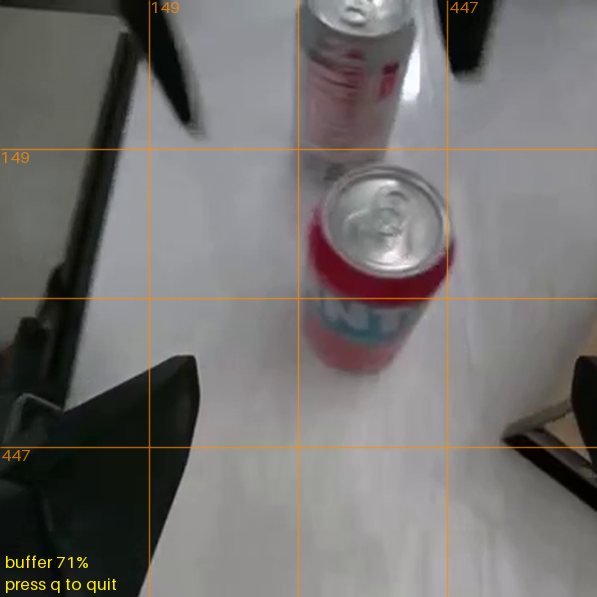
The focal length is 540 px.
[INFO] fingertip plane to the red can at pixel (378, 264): 11.4 cm
